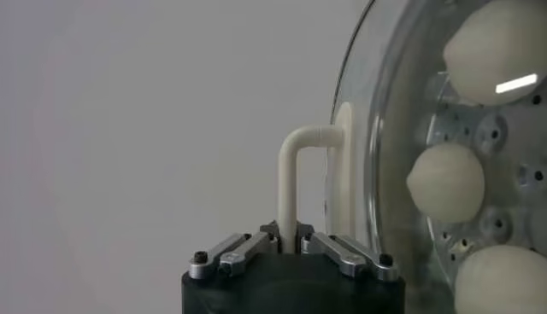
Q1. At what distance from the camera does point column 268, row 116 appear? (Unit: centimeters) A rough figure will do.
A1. 53 cm

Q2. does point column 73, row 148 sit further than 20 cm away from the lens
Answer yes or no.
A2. Yes

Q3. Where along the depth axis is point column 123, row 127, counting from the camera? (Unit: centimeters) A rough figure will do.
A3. 50 cm

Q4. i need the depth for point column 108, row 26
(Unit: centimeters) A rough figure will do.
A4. 54 cm

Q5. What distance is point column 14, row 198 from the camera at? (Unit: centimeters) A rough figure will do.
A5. 48 cm

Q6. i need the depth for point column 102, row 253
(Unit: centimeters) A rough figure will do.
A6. 47 cm

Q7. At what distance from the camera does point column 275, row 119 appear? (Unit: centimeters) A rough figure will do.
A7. 53 cm

